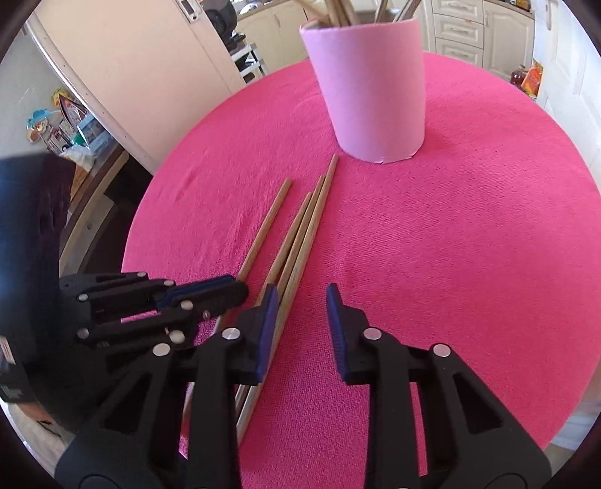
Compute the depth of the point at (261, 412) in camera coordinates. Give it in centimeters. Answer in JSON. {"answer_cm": 11.9}
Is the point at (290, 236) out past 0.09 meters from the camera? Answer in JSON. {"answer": true}
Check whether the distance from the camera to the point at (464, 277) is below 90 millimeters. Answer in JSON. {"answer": false}
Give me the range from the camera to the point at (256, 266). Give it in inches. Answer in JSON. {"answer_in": 6.8}
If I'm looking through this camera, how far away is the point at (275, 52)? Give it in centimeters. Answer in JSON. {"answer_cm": 151.1}
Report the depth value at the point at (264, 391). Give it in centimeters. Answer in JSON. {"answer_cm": 12.6}
